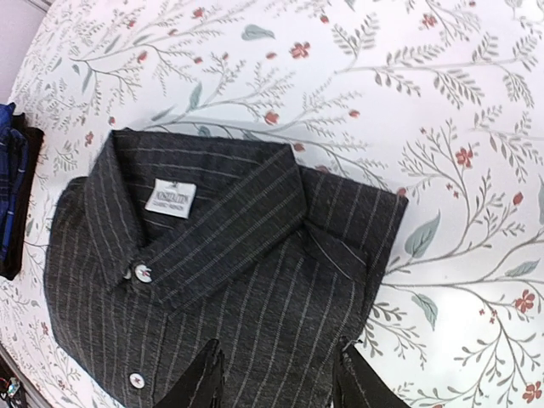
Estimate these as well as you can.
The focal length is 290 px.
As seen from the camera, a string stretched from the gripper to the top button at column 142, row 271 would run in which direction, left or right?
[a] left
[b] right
a
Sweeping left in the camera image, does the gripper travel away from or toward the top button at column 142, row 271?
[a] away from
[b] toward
b
